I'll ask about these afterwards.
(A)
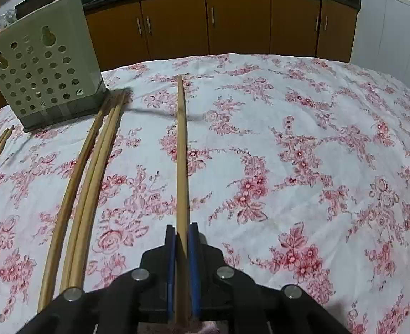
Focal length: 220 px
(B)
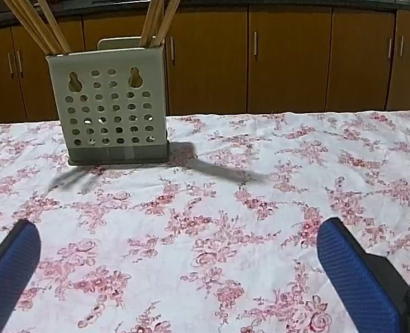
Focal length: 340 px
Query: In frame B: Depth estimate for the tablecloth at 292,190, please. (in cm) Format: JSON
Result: {"value_cm": 36.4}
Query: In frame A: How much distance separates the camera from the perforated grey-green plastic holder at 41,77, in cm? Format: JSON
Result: {"value_cm": 18.0}
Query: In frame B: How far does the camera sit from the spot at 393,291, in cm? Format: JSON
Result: {"value_cm": 7.6}
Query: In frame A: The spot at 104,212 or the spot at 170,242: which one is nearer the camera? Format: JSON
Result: {"value": "spot at 170,242"}
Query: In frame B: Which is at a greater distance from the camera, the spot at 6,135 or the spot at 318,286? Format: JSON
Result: {"value": "spot at 6,135"}
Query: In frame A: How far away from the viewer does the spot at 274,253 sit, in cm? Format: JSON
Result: {"value_cm": 12.0}
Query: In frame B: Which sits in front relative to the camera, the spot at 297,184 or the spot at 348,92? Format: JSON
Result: {"value": "spot at 297,184"}
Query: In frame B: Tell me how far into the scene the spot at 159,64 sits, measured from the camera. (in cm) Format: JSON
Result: {"value_cm": 34.8}
